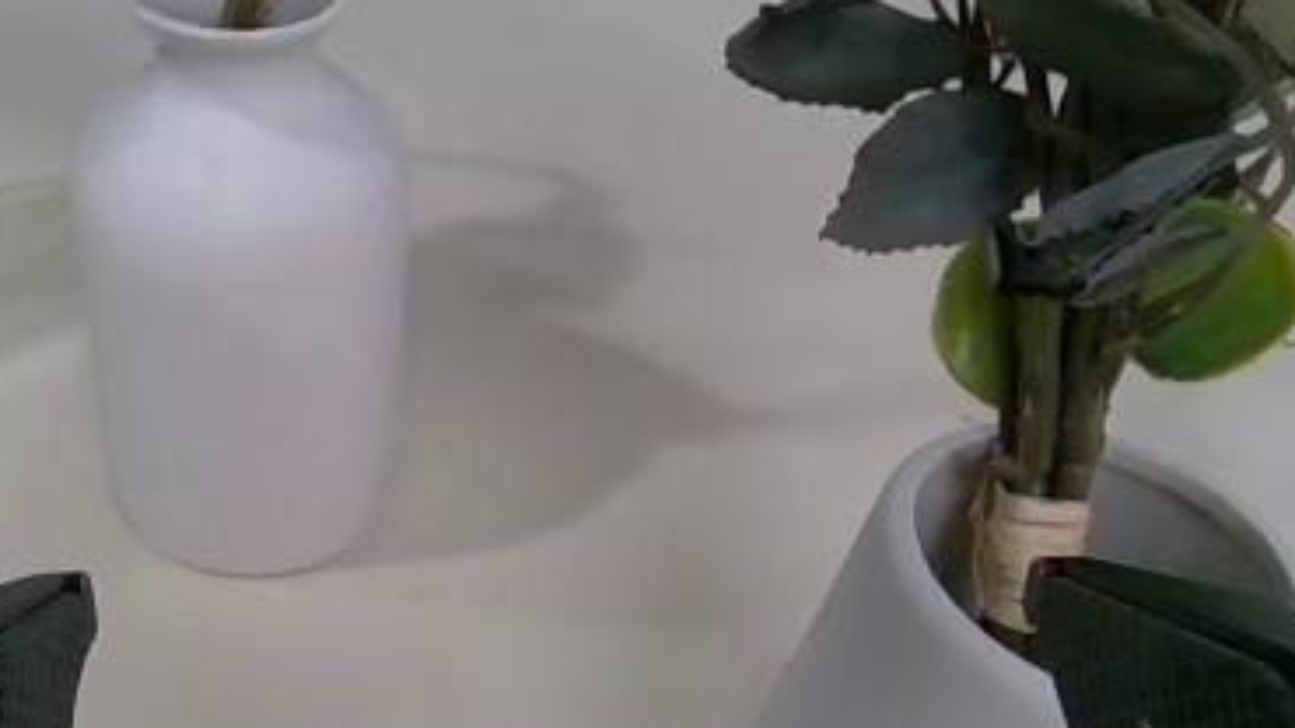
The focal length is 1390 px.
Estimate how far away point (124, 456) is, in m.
0.335
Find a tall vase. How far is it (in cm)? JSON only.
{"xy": [243, 180], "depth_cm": 28.2}
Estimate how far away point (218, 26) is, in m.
0.291
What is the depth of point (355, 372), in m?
0.317
